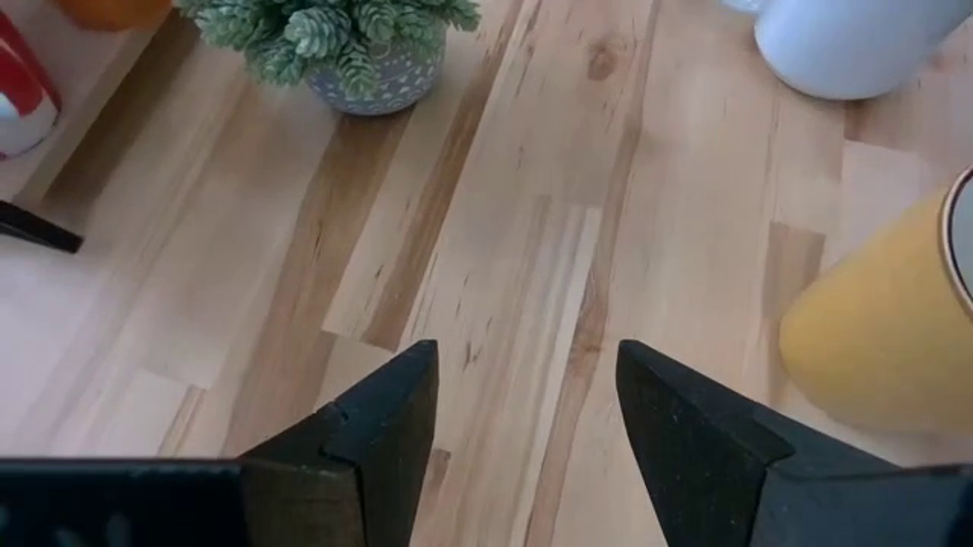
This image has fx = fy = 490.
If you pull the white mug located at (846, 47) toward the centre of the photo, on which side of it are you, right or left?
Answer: left
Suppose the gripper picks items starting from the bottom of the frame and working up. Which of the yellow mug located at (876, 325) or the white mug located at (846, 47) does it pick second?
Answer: the white mug
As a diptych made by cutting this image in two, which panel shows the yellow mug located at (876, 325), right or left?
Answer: right
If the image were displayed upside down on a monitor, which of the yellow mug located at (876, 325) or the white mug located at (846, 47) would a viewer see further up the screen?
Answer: the yellow mug
